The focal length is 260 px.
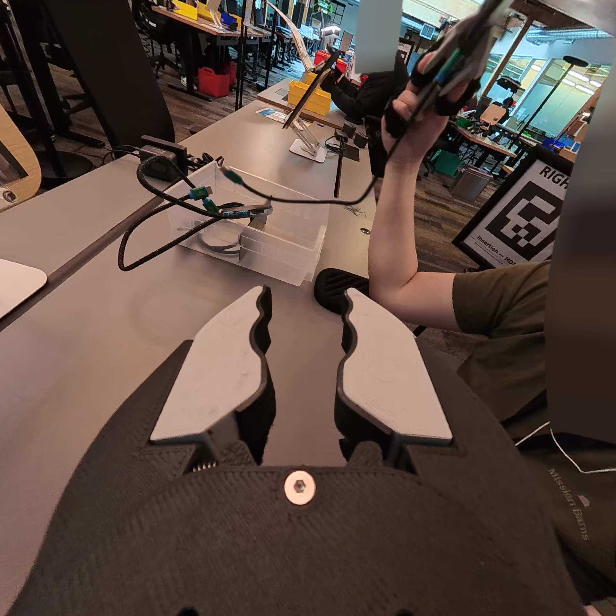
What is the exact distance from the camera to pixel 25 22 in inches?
63.11

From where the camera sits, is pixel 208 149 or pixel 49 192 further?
pixel 208 149

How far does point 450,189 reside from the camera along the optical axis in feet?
12.906

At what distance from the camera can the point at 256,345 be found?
9.1 cm

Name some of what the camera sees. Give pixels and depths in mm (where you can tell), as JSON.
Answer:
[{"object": "black box", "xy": [163, 153]}, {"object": "free green plug", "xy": [233, 175], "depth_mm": 529}, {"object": "clear bin", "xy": [276, 246]}, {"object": "tablet stand", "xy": [306, 133], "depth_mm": 1265}, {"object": "framed sign", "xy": [526, 216], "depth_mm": 707}]

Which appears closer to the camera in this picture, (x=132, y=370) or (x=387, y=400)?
(x=387, y=400)

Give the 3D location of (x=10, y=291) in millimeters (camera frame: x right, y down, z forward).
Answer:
(-410, -23, 356)

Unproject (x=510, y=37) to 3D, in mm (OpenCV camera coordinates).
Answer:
(3781, -5042, 4815)

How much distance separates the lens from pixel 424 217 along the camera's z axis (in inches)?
117.80

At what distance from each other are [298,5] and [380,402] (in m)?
7.320

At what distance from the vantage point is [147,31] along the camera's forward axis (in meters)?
3.312

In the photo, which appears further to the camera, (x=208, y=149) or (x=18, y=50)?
(x=18, y=50)

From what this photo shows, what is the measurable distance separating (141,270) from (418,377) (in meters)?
0.501

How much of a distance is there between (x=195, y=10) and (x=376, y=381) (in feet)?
16.091

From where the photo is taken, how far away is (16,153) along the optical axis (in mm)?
308

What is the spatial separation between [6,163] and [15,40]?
6.199ft

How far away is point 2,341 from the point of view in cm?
31.5

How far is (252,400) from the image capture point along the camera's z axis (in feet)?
0.232
